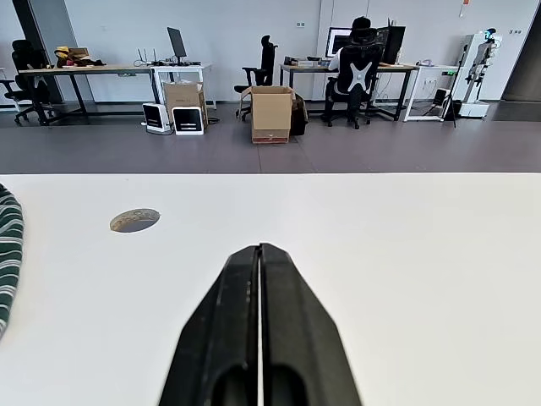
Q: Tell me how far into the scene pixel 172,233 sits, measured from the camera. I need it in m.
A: 0.279
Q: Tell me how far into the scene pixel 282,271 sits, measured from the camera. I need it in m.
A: 0.073
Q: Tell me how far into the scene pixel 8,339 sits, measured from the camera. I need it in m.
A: 0.184
